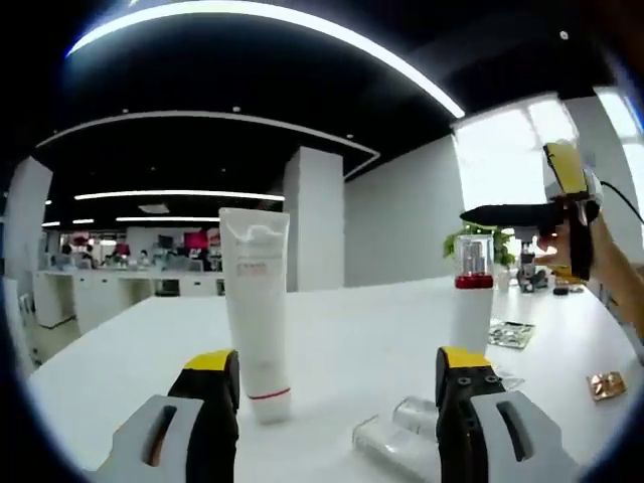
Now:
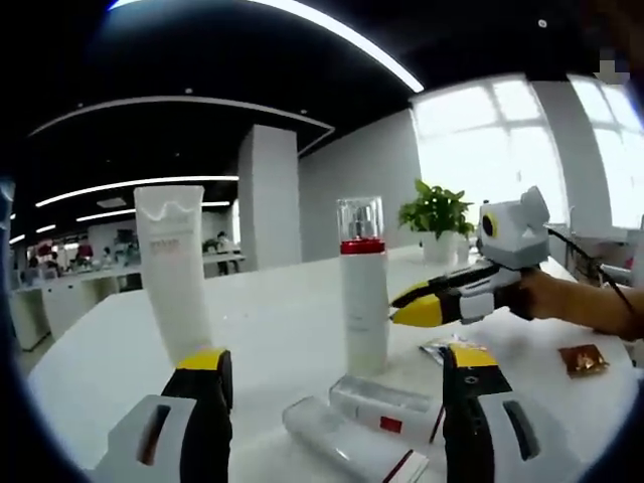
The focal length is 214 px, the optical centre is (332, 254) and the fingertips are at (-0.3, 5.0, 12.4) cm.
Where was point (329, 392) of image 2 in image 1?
[394, 411]
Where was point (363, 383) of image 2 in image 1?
[426, 403]
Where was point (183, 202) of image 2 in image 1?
[272, 227]
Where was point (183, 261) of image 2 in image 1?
[270, 285]
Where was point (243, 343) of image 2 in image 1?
[301, 361]
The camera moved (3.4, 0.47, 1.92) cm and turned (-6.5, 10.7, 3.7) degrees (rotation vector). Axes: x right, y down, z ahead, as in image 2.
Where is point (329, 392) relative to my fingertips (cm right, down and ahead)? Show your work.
Same point in image 1: (394, 411)
Lens distortion: too large to triangulate
Depth by eye: about 13.6 cm
Right of the camera: about -0.2 cm
Down from the camera: about 10.3 cm
Offset = (right, down, depth) - fingertips = (-0.2, 10.3, 13.6) - (-0.3, 5.0, 12.4) = (0.1, 5.3, 1.2) cm
Would the fingertips close on that exact spot? no
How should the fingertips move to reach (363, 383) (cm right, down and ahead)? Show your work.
Same point in image 1: (426, 403)
Lens distortion: too large to triangulate
Depth by eye: about 13.6 cm
Right of the camera: about 2.3 cm
Down from the camera: about 9.5 cm
Offset = (right, down, depth) - fingertips = (2.3, 9.5, 13.6) - (-0.3, 5.0, 12.4) = (2.6, 4.5, 1.2) cm
Would the fingertips close on that exact spot? no
